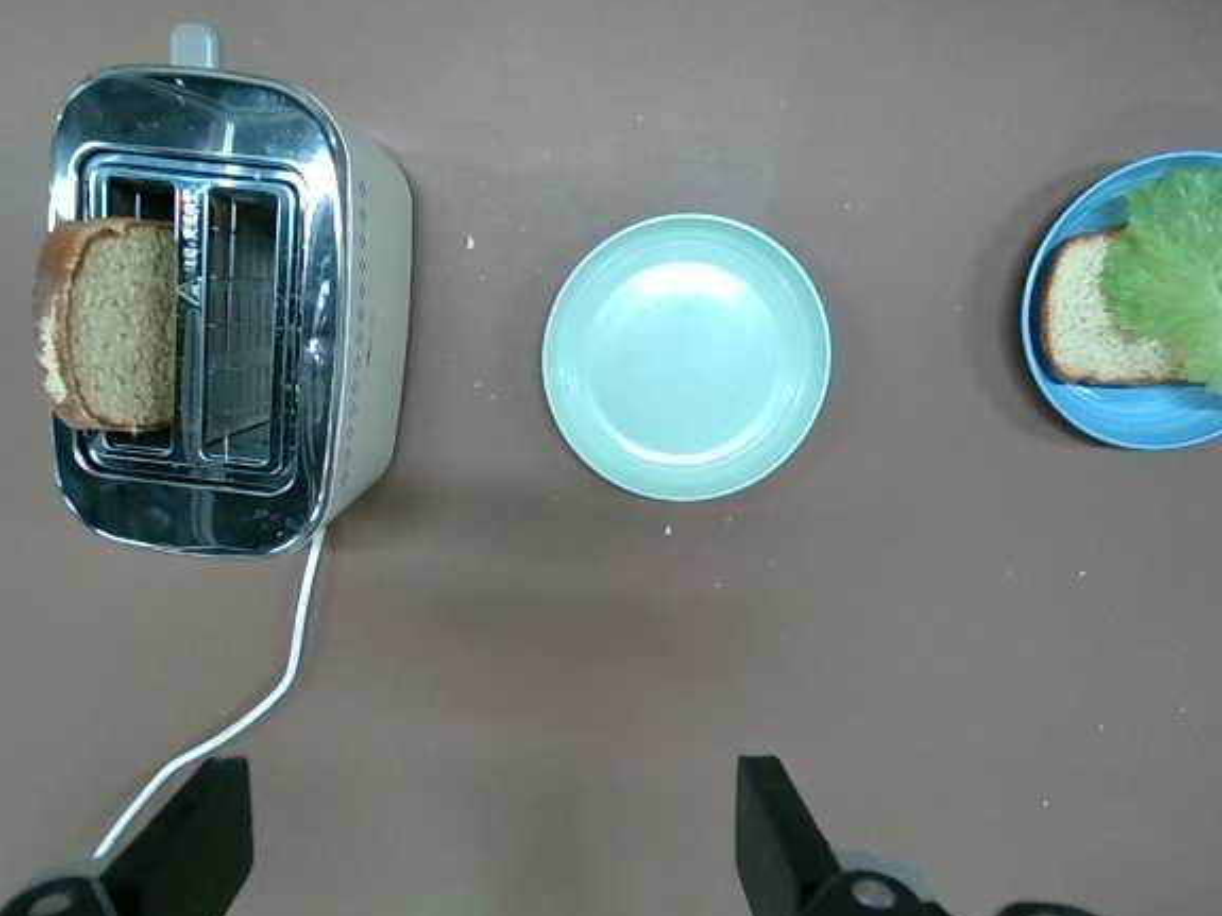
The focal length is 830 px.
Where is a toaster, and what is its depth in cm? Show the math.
Location: (283, 207)
Edges: (229, 73), (229, 555)
Span in the image = 555 − 73 = 482 px
Real span ≈ 24.3 cm
Depth = focal length × real span / span in the image = 830 × 24.3 / 482 = 41.8 cm
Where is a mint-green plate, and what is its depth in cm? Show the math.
Location: (685, 347)
Edges: (542, 358), (829, 358)
Span in the image = 829 − 542 = 287 px
Real span ≈ 19.8 cm
Depth = focal length × real span / span in the image = 830 × 19.8 / 287 = 57.3 cm
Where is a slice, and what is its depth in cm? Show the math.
Location: (105, 270)
Edges: (106, 219), (106, 428)
Span in the image = 428 − 219 = 209 px
Real span ≈ 10.0 cm
Depth = focal length × real span / span in the image = 830 × 10.0 / 209 = 39.7 cm
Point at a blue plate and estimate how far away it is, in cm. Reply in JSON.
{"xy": [1121, 415], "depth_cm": 57.6}
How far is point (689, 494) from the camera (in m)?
0.593
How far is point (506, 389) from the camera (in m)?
0.602
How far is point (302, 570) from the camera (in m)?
0.633
